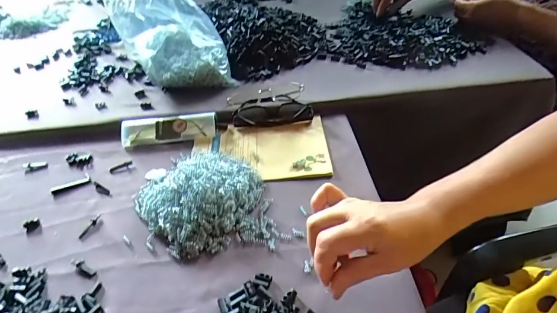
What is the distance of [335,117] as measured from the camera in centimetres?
61.4

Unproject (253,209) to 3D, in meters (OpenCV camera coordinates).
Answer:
(-0.032, 0.070, 0.476)

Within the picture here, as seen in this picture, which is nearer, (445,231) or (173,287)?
(445,231)

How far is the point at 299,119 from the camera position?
0.60 m

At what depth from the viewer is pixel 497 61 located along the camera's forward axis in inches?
27.55

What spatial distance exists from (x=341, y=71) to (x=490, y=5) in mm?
367

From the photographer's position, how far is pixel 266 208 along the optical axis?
0.47m

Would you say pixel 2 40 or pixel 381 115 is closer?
pixel 381 115

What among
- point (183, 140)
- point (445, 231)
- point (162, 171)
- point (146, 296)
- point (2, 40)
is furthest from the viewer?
point (2, 40)

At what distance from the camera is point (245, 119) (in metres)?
0.60

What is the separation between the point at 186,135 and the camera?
1.971ft

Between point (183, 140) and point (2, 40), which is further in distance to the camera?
point (2, 40)

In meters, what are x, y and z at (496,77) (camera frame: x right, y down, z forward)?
(0.416, -0.149, 0.691)

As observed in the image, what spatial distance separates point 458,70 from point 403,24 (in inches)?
7.69

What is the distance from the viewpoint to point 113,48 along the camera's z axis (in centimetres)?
88.0

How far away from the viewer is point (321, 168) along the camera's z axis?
52.6 centimetres

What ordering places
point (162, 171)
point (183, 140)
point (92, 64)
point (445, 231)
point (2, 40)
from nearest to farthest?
point (445, 231) < point (162, 171) < point (183, 140) < point (92, 64) < point (2, 40)

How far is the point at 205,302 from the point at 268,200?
0.15 meters

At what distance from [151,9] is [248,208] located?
1.505 feet

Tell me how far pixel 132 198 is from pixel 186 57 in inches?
12.11

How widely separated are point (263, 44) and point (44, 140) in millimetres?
441

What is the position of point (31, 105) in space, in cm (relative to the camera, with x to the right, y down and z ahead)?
(-46.6, -9.5, 68.5)

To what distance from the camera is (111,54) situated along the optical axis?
0.85 metres
